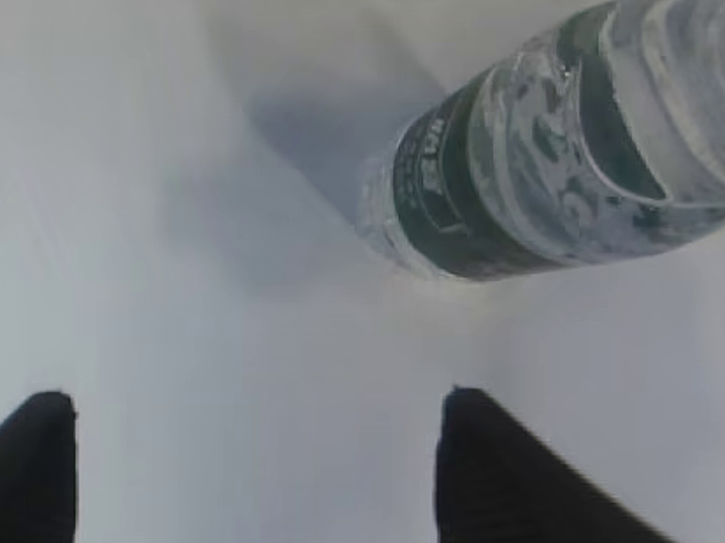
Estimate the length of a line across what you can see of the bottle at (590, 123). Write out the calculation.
True size ≈ 5.5 cm
Edge pixels: (568, 21), (621, 259)
Size in the image = √((621 − 568)² + (259 − 21)²) = 244 px
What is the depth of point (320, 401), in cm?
28.5
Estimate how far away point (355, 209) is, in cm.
29.8
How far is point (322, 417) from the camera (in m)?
0.285
